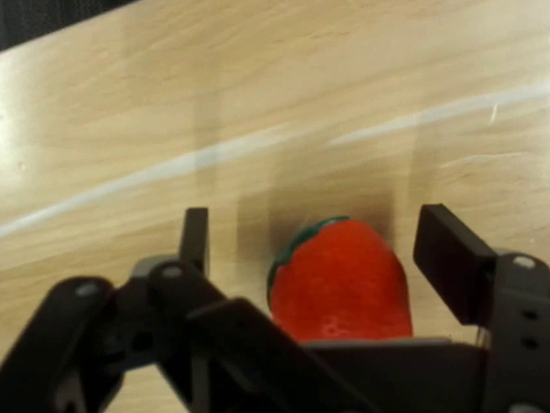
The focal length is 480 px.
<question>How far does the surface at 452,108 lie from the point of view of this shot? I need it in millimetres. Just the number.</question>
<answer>165</answer>
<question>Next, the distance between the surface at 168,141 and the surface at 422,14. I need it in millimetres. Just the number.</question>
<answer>93</answer>
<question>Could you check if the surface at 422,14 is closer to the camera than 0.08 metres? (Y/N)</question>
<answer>N</answer>
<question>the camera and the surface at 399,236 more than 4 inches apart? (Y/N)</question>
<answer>Y</answer>
